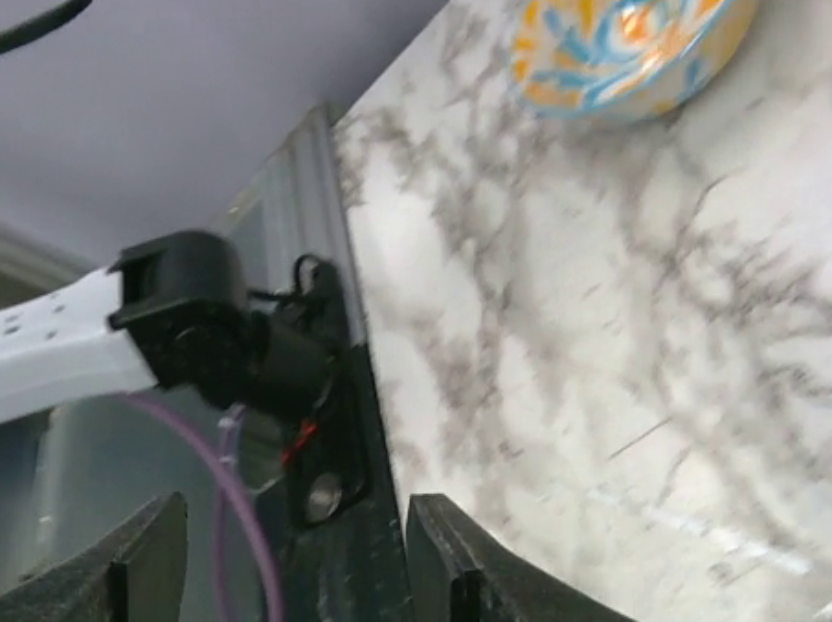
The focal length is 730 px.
- the bowl near x=610, y=44 from gripper fingertips (cm): 34.2
